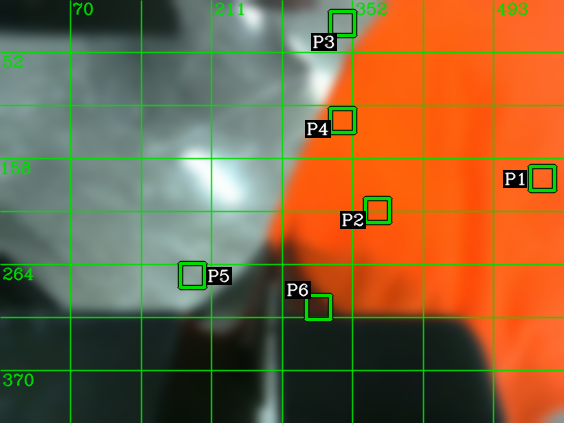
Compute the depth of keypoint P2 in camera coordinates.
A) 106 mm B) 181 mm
B
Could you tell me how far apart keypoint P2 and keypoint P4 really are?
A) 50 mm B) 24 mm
A
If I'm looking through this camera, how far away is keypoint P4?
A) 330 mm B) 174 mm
B
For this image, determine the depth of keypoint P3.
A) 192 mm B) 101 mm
A
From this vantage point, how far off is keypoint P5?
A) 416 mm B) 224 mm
B
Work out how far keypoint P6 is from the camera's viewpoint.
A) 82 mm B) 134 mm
A
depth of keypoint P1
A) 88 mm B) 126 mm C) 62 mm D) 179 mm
D
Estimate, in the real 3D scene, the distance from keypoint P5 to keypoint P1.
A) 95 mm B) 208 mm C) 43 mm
B
